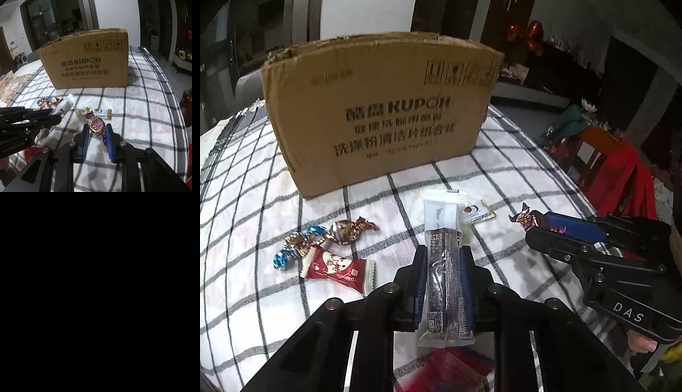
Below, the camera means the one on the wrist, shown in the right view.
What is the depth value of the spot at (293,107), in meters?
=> 0.108m
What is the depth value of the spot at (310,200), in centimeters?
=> 18.6cm
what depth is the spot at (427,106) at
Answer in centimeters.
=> 17.8cm
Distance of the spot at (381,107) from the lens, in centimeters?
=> 15.5cm
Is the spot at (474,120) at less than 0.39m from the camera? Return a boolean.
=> true
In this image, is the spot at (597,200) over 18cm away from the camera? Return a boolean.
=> true
